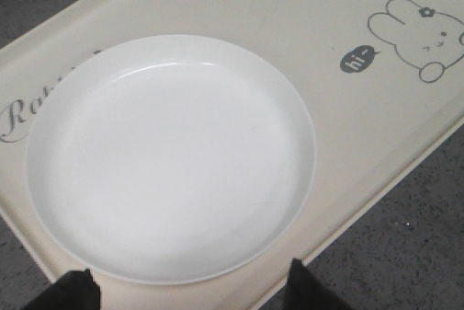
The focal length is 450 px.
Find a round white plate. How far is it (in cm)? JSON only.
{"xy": [170, 149], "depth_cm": 30.6}
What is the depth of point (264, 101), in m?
0.31
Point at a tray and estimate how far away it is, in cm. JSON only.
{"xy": [383, 108], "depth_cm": 31.3}
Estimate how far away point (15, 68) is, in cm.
34.9
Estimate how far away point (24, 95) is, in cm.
33.8
